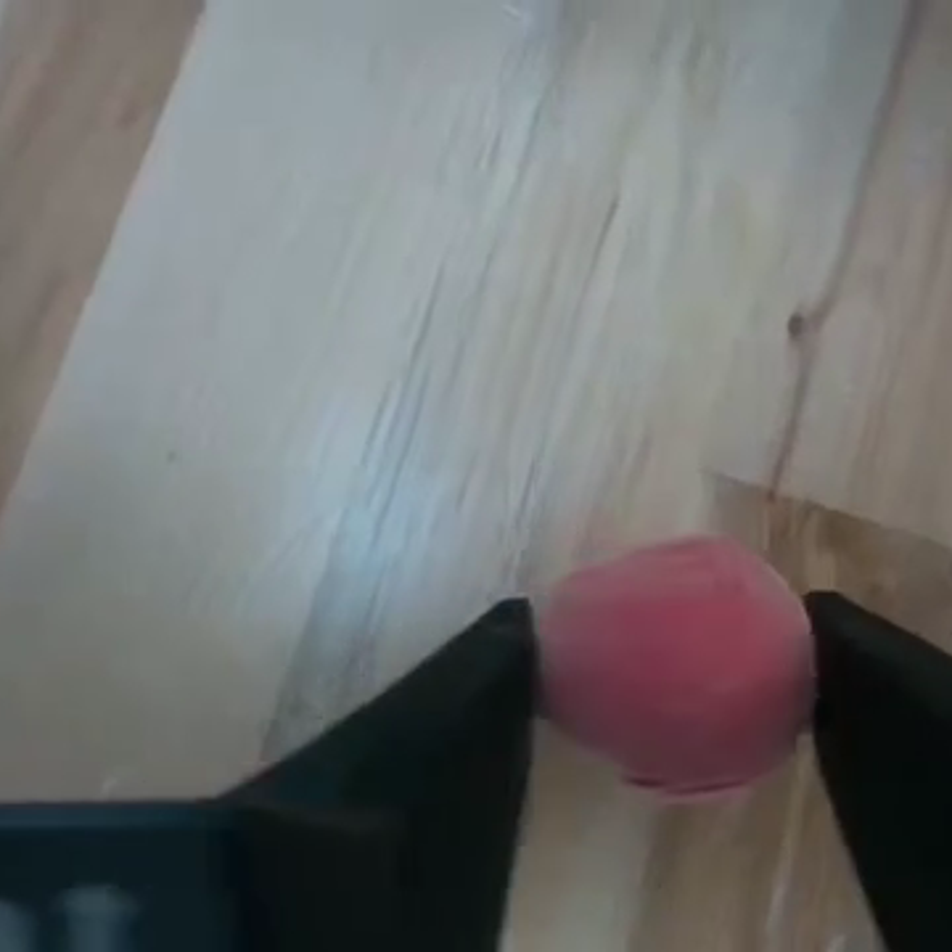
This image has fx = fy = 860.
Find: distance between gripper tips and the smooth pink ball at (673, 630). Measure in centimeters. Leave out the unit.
1.9

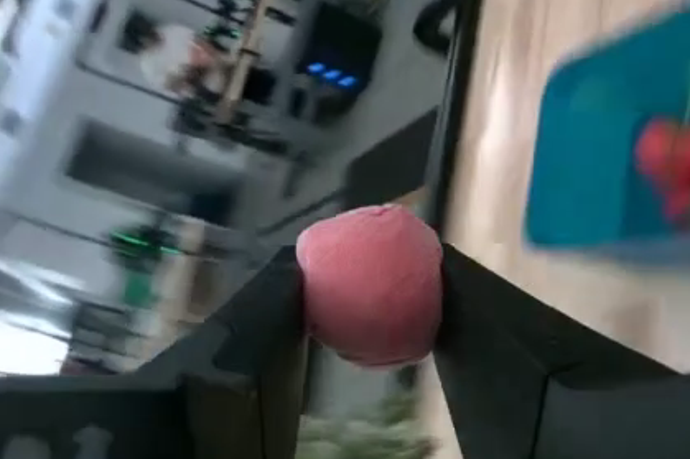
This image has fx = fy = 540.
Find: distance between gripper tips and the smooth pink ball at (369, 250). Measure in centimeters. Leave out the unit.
1.9

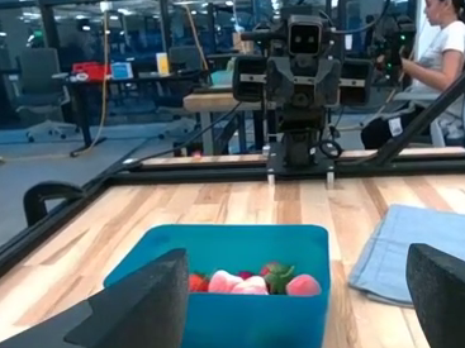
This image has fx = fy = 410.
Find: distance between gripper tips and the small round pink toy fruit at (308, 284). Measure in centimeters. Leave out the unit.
28.3

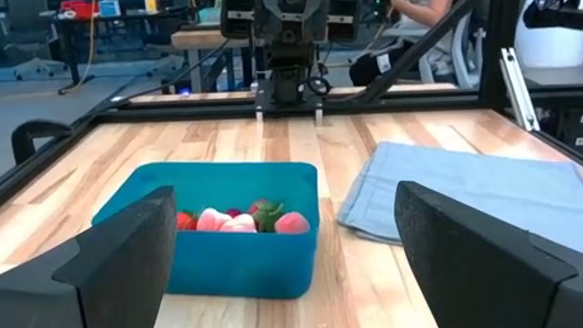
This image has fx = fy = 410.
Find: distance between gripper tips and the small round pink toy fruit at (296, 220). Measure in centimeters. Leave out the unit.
28.3

